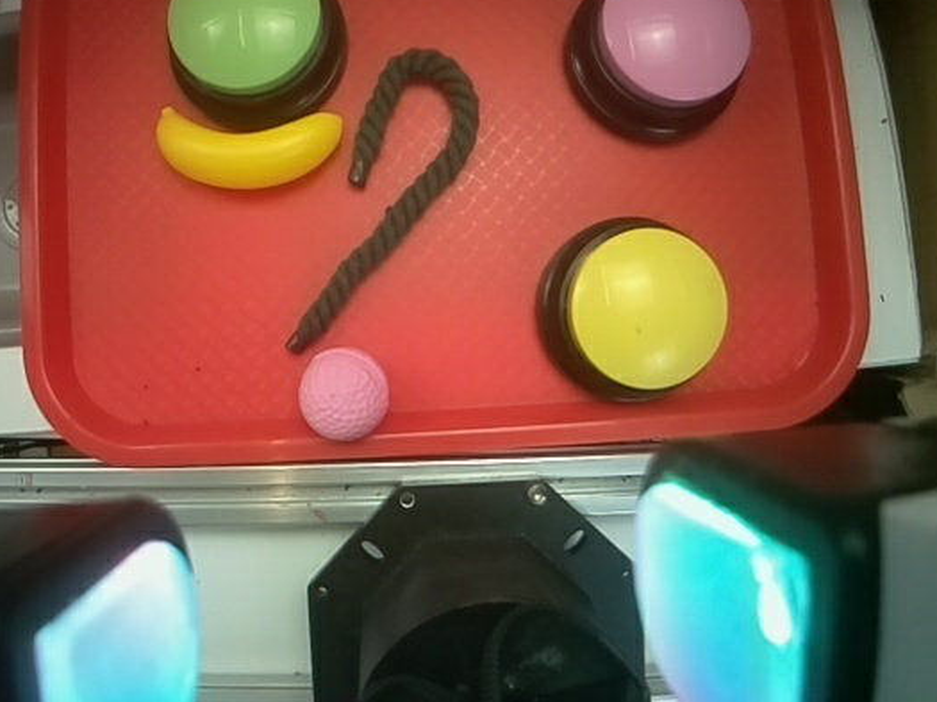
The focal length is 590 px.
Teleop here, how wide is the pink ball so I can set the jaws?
1.6 inches wide.
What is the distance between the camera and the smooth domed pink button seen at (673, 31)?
Maybe 10.5 inches.
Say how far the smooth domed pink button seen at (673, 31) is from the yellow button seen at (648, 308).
5.2 inches
